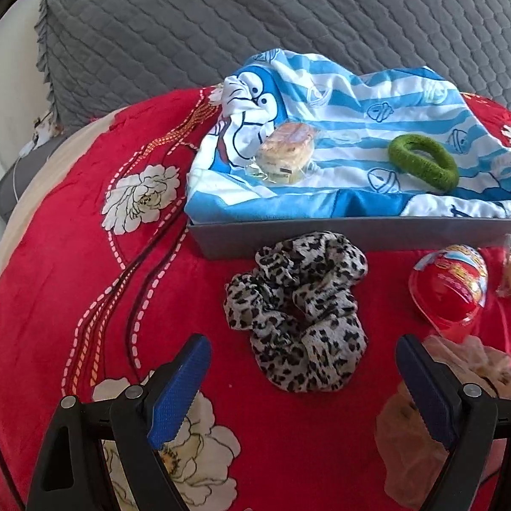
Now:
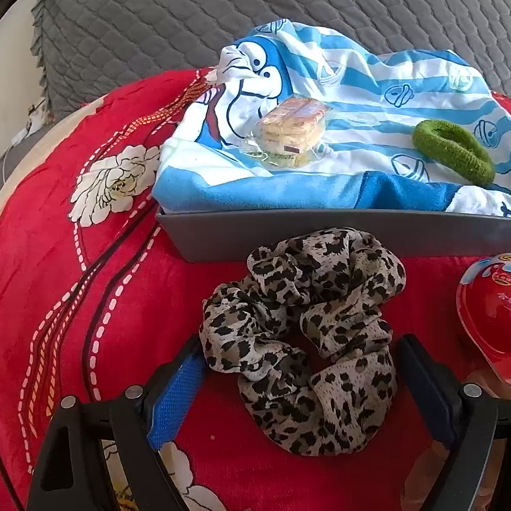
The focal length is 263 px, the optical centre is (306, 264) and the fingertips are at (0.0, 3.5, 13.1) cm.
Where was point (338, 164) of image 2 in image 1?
[324, 179]
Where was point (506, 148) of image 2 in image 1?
[476, 154]
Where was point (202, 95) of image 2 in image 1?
[211, 124]
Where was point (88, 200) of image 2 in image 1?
[118, 213]
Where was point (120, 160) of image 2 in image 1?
[143, 178]
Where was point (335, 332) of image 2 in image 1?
[316, 302]
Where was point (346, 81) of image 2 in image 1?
[333, 102]
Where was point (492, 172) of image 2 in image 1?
[455, 178]
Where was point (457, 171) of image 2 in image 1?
[423, 179]
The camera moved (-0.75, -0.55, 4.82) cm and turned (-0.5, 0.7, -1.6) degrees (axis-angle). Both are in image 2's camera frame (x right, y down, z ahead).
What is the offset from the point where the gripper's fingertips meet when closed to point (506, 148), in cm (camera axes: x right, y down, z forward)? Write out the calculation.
Same point in image 1: (476, 154)
Lens distortion: too large to triangulate
Depth by eye ≈ 18.4 cm
Right of the camera ≈ 19.9 cm
Down from the camera ≈ -11.5 cm
Offset = (right, down, depth) - fingertips = (19.9, -11.5, 18.4) - (0.0, 3.5, 13.1) = (19.9, -15.0, 5.3) cm
Would the fingertips close on that exact spot? no
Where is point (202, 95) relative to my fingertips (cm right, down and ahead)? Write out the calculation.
Same point in image 1: (211, 124)
Lens distortion: too large to triangulate
Depth by eye ≈ 13.8 cm
Right of the camera ≈ -6.9 cm
Down from the camera ≈ -11.3 cm
Offset = (right, down, depth) - fingertips = (-6.9, -11.3, 13.8) - (0.0, 3.5, 13.1) = (-6.9, -14.8, 0.7) cm
Would the fingertips close on that exact spot? no
